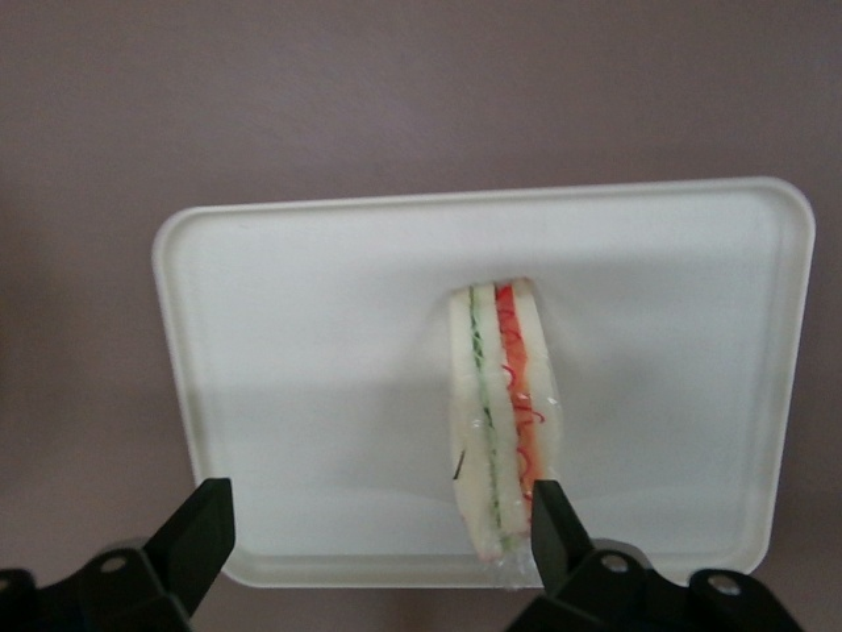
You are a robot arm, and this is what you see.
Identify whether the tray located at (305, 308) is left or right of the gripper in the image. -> Left.
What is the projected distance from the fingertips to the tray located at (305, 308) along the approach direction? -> Around 0.162 m.
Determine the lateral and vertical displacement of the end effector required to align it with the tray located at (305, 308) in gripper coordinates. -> Left: 0.061 m, up: 0.035 m.
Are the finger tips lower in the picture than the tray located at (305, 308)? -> Yes.
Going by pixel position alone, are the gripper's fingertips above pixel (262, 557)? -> Yes.
